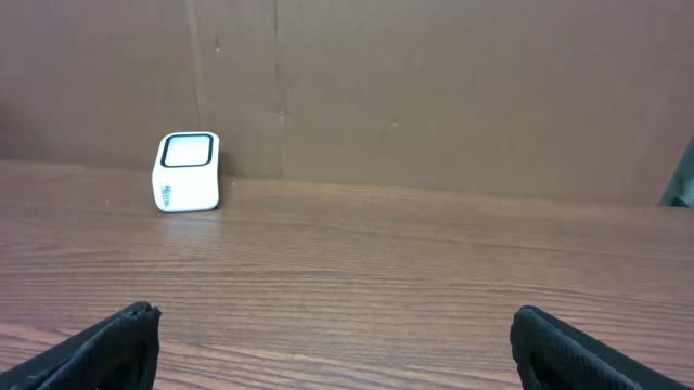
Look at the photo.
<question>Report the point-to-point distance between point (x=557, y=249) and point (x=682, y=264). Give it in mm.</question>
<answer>150</answer>
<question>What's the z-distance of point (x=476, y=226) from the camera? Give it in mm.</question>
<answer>516</answer>
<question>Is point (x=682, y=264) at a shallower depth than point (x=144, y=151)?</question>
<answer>Yes</answer>
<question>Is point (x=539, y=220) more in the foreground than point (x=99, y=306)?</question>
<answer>No</answer>
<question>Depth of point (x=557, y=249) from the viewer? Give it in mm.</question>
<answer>466</answer>
